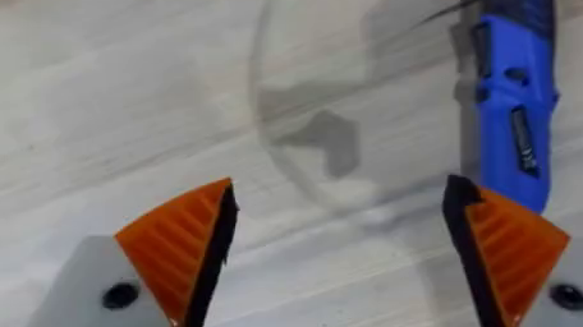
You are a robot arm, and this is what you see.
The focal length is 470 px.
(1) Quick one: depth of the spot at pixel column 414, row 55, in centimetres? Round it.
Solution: 33cm
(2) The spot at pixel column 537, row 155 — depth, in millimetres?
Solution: 295mm
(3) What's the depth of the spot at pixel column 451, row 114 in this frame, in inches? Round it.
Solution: 13in
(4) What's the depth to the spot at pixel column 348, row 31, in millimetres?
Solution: 325mm
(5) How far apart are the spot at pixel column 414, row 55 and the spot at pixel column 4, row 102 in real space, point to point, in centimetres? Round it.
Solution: 30cm
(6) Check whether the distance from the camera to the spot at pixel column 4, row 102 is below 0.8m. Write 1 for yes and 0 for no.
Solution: 1
